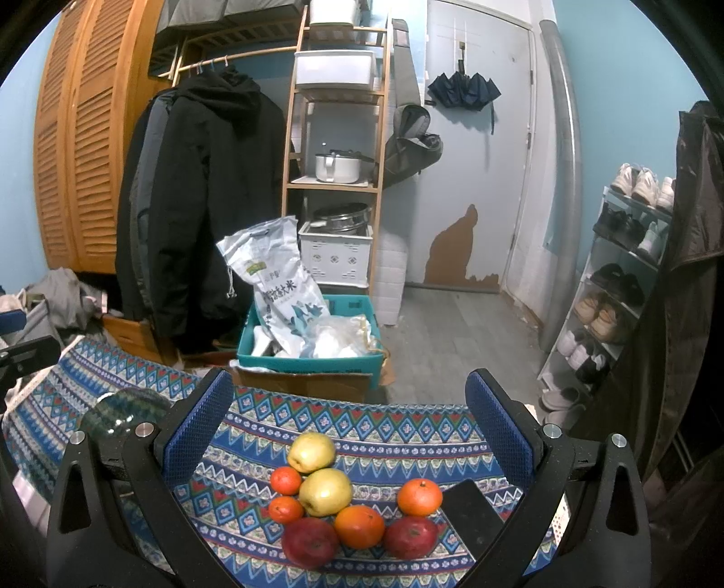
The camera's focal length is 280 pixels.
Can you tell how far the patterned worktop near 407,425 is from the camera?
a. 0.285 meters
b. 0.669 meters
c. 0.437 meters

c

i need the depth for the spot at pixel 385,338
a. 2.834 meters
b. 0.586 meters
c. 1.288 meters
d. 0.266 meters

c

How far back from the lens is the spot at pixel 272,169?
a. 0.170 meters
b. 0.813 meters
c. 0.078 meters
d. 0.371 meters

b

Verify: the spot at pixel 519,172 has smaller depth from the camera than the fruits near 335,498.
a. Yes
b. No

b

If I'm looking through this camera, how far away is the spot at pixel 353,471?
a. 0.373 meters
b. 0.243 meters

a

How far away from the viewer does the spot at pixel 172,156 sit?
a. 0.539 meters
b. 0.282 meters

a

